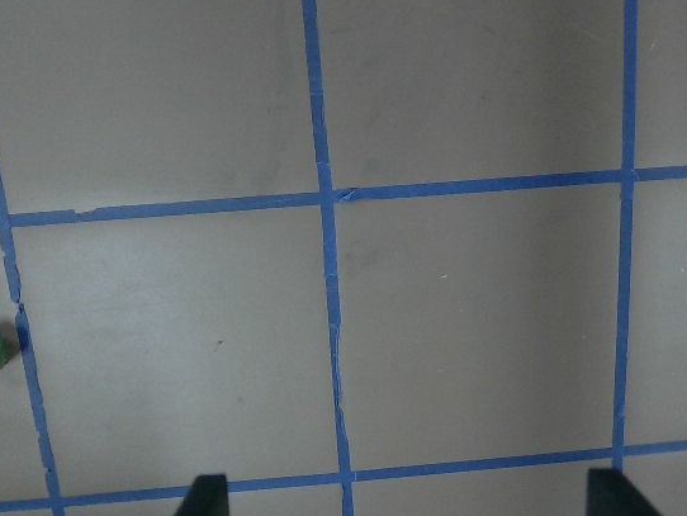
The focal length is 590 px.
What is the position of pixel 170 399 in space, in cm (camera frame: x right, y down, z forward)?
(-14.1, 11.6, 48.0)

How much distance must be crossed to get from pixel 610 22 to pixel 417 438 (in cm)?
35.8

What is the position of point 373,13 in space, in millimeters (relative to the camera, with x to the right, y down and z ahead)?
(21, -176, 427)

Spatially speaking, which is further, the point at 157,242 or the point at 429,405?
the point at 429,405

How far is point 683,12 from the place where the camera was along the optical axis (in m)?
0.432

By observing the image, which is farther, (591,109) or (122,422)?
(122,422)

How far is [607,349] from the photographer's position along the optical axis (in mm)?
483

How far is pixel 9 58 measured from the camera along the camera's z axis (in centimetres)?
42.6

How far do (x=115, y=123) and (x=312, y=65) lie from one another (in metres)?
0.149

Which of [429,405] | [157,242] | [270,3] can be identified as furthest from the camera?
[429,405]

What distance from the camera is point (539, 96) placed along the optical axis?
1.449 ft

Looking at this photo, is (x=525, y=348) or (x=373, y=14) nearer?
(x=373, y=14)

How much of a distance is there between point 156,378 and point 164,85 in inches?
8.93

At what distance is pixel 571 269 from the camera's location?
468mm

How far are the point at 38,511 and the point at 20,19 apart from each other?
38.9 centimetres

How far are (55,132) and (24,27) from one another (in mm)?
73

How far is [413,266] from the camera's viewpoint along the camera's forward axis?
0.464m

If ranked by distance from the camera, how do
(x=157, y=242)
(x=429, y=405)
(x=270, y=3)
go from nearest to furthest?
(x=270, y=3)
(x=157, y=242)
(x=429, y=405)

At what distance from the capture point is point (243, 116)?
0.438m

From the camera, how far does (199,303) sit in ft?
1.526

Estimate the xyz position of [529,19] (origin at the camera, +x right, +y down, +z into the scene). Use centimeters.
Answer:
(13.6, -17.4, 43.1)

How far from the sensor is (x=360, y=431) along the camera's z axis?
49.1 centimetres

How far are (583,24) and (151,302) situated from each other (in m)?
0.387
